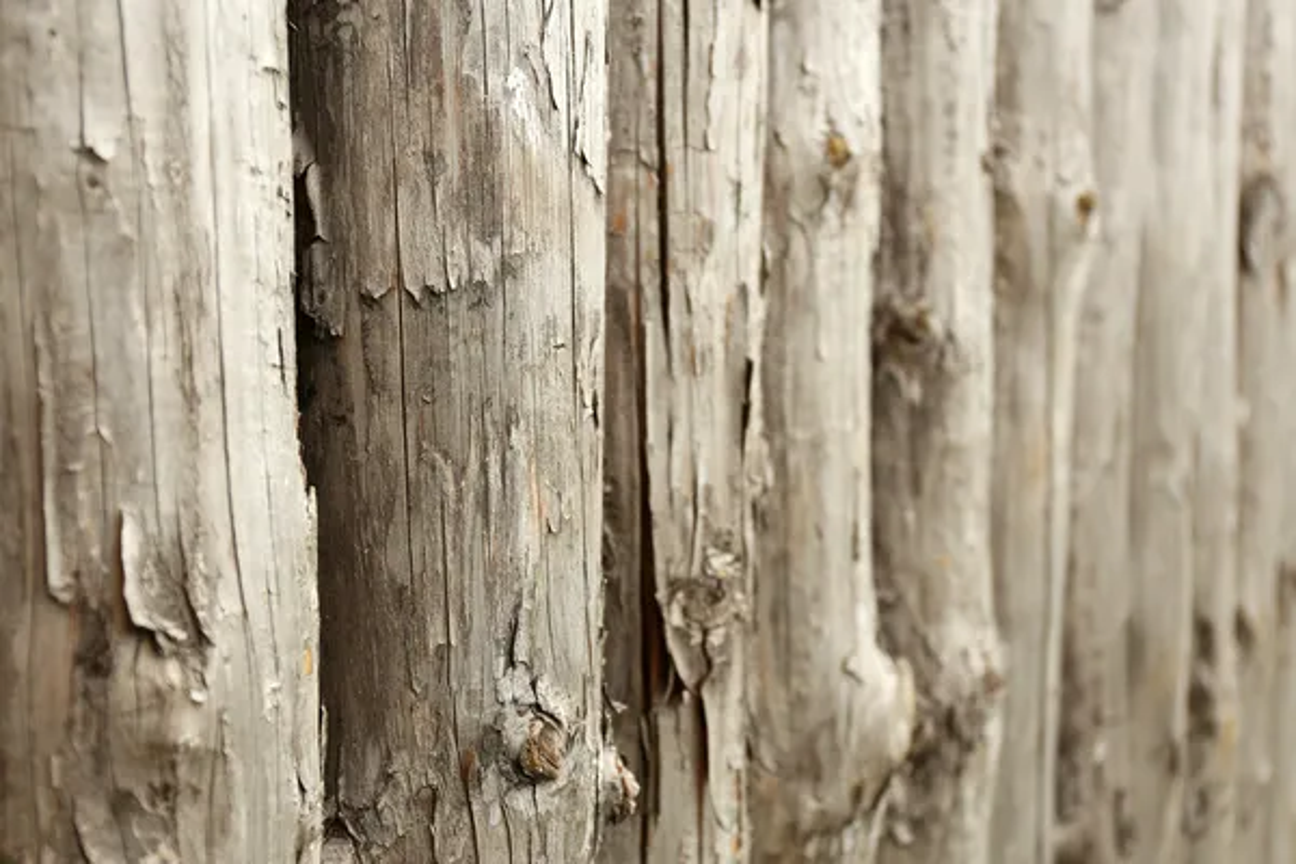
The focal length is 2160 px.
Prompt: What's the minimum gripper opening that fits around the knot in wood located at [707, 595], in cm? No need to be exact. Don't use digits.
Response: three centimetres

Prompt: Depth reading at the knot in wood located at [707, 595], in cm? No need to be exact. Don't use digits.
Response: ninety-four centimetres

